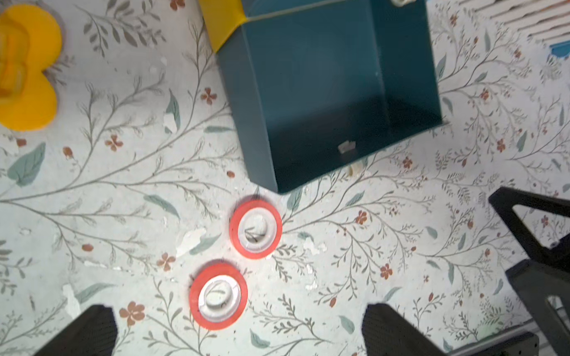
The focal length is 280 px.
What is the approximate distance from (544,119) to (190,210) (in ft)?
1.811

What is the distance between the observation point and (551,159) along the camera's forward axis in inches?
19.87

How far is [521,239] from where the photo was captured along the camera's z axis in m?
0.262

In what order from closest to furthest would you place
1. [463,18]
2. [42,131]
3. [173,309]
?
[42,131], [173,309], [463,18]

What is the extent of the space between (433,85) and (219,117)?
0.205 m

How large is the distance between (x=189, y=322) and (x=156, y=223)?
90mm

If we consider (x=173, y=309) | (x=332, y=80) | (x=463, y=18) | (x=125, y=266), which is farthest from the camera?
(x=463, y=18)

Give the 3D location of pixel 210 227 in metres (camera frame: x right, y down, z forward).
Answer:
(-0.069, 0.042, 0.247)

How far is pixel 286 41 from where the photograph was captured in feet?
0.858

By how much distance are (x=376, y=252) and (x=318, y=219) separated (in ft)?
0.294

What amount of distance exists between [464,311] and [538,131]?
0.932 feet

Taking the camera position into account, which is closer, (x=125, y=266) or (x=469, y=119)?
(x=125, y=266)

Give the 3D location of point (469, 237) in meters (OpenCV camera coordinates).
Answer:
(0.243, 0.073, 0.419)

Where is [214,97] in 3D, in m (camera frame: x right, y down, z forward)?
(-0.065, -0.068, 0.239)

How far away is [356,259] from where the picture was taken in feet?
1.080

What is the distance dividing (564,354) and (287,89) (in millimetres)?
238

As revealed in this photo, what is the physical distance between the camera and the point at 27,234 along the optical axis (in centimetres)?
18.2

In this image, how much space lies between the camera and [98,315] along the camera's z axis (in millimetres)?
85

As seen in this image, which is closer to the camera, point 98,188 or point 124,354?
point 98,188

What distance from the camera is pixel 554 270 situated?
166 millimetres

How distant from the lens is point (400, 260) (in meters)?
0.360

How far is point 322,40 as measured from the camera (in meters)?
0.279

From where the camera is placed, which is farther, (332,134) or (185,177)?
(332,134)
